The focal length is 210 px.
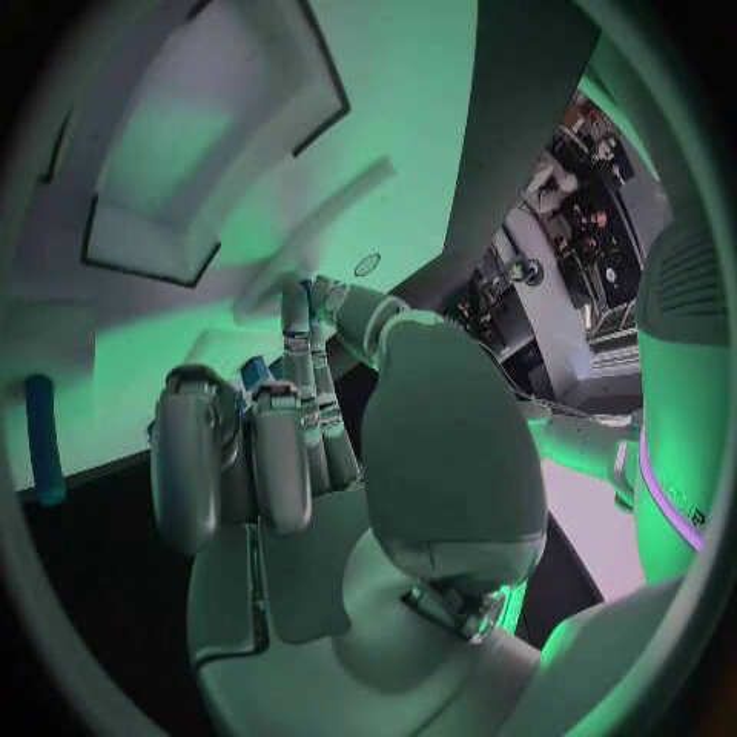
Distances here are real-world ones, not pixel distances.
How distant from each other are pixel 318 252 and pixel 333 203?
0.027 m

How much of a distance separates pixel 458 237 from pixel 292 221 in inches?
8.37

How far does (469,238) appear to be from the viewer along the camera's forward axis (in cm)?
24.5

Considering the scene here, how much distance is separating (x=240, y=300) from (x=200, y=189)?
0.070 metres

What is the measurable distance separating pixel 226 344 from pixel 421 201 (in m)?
0.159

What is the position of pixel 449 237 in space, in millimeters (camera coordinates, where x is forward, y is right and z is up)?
(204, 95, 116)

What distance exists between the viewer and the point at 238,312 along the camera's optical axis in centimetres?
11.1

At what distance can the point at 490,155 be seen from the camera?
10.8 cm

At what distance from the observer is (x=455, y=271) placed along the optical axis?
350mm

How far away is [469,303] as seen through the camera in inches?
22.41

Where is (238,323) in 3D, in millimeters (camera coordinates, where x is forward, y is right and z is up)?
(119, -82, 22)

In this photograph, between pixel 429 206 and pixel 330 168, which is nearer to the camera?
pixel 330 168

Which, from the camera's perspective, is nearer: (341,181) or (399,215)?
(341,181)

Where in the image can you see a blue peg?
[43, 439]

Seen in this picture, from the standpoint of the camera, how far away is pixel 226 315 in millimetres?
106

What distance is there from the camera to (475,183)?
0.133 m

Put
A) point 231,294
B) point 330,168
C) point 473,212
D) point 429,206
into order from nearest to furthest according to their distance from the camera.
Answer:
point 330,168 → point 231,294 → point 429,206 → point 473,212

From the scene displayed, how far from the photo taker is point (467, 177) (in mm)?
122
